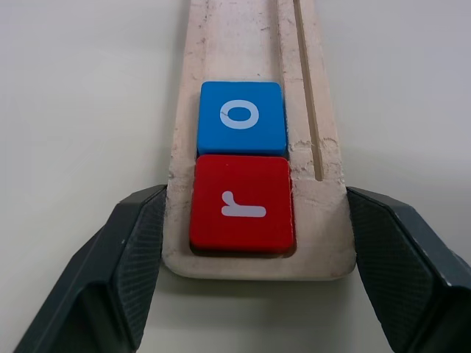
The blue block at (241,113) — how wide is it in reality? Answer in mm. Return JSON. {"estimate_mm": 30}
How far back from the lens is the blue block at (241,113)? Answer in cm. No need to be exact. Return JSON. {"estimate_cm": 10}
